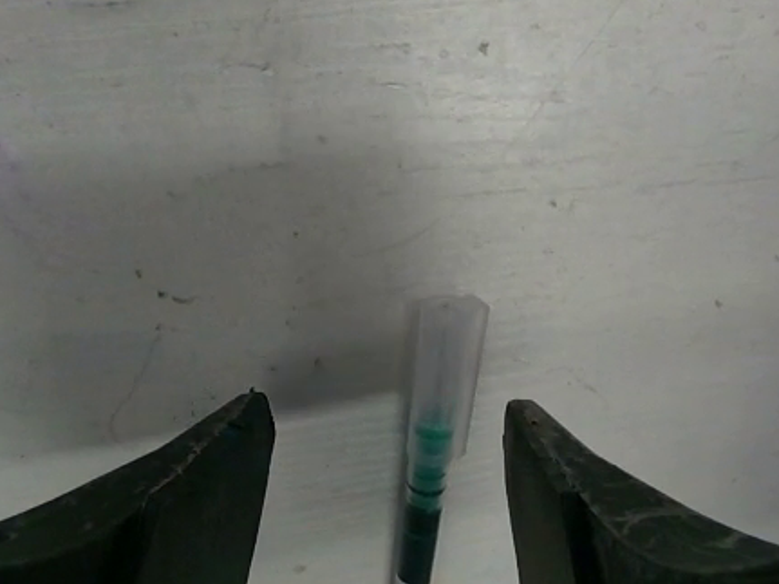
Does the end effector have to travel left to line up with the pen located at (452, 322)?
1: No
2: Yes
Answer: 1
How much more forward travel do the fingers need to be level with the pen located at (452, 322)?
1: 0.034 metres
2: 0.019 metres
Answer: 2
